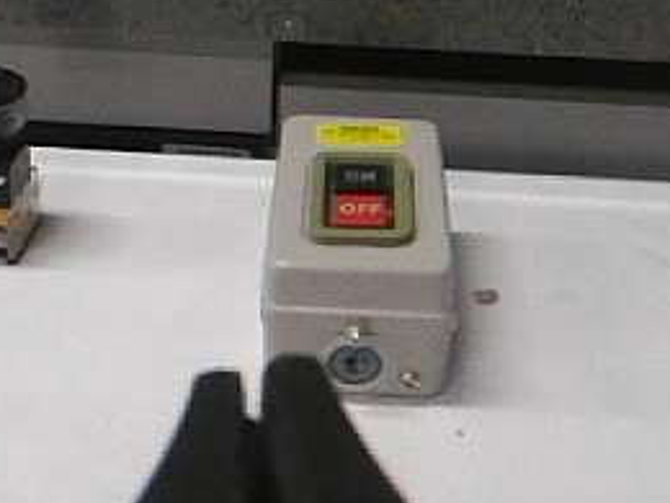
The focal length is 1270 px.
- How far is pixel (266, 416) from where the picture was taken?
- 10.2 centimetres
- Does pixel (284, 339) or pixel (96, 42) sit farther from the camera?
- pixel (96, 42)
- Report the depth value at pixel (289, 315).
- 38.7 centimetres
- Is the camera closer to pixel (274, 326) than to pixel (39, 282)? True or false?
- true
- Measure the straight-line distance from pixel (39, 282) to pixel (96, 42).
- 11.8 centimetres
